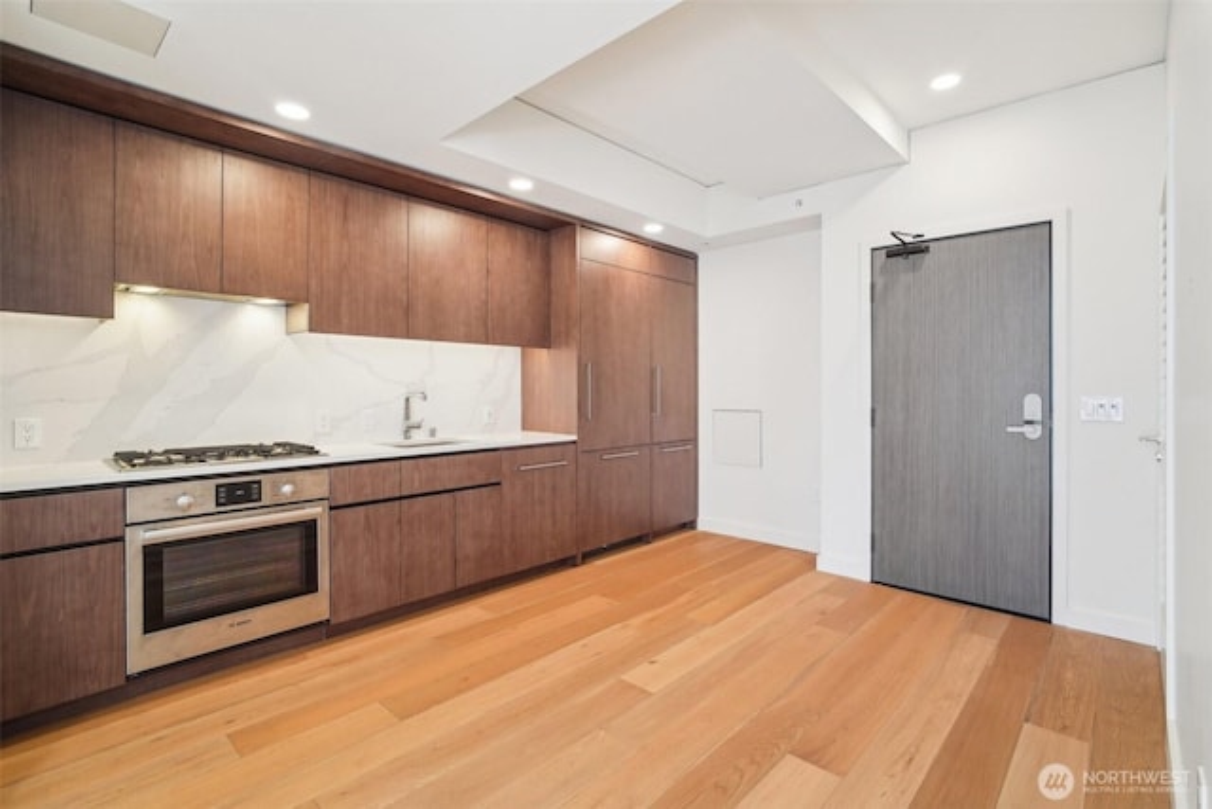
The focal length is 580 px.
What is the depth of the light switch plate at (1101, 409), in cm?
296.3
